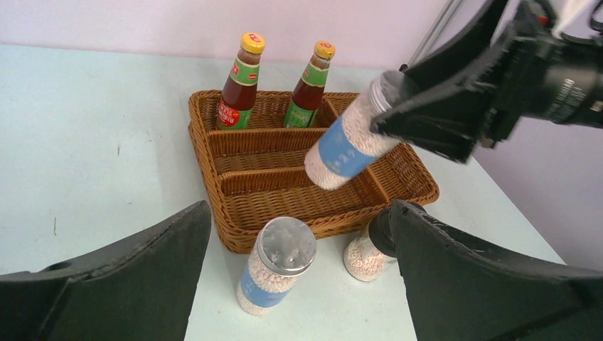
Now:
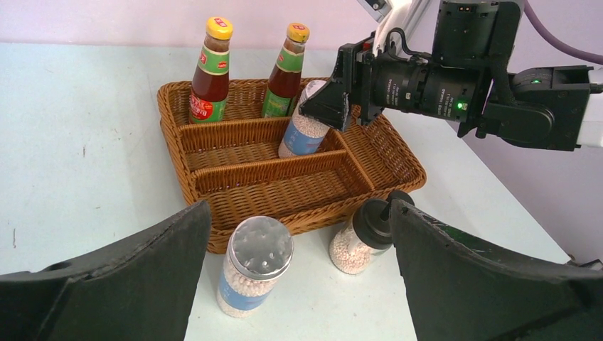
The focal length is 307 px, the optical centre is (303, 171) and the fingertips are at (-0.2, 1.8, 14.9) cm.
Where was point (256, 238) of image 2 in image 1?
[282, 236]
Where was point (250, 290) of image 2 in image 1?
[273, 286]
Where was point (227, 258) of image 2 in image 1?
[253, 254]
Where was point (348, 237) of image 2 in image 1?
[362, 245]
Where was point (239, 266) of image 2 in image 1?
[267, 261]
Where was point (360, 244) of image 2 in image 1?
[374, 252]
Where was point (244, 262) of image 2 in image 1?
[271, 257]
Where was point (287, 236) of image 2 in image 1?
[311, 237]
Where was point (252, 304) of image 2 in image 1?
[272, 301]
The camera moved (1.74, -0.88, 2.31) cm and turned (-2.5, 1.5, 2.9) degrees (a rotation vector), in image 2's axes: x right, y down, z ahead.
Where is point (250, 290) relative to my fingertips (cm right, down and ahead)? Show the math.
Match in image 1: (273, 286)
Lens distortion: small
Corrected for the turn = (273, 286) rotated by (2.5, -1.5, -2.9) degrees = (271, 273)
Parallax in x = 271 − 250 = 21 px
Pixels from centre = 271 − 303 = -32 px
Depth = (focal length × move right − pixels from centre × move ahead) ÷ parallax = (307 × 1.74 − (-32) × 2.31) ÷ 21 = (534.18 − (-73.92)) ÷ 21 = 608.1 ÷ 21 = 29.0 cm
Right of the camera ≈ -5.0 cm
Down from the camera ≈ 11.4 cm
Offset = (right, down, depth) − fingertips = (-5.0, 11.4, 29.0) − (-0.2, 1.8, 14.9) = (-4.8, 9.6, 14.1) cm
Would the fingertips close on that exact spot? no
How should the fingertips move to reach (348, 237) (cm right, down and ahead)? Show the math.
Match in image 1: (362, 245)
Lens distortion: small
Corrected for the turn = (362, 245) rotated by (2.5, -1.5, -2.9) degrees = (356, 228)
Parallax in y = 228 − 237 = -9 px, too small to triangulate
Depth ≈ 40.3 cm
Right of the camera = (x − centre x) × depth ÷ focal length = (348 − 303) × 40.3 ÷ 307 = 5.9 cm
Down from the camera = (y − centre y) × depth ÷ focal length = (237 − 171) × 40.3 ÷ 307 = 8.7 cm
Offset = (right, down, depth) − fingertips = (5.9, 8.7, 40.3) − (-0.2, 1.8, 14.9) = (6.1, 6.9, 25.4) cm
Would the fingertips close on that exact spot? no
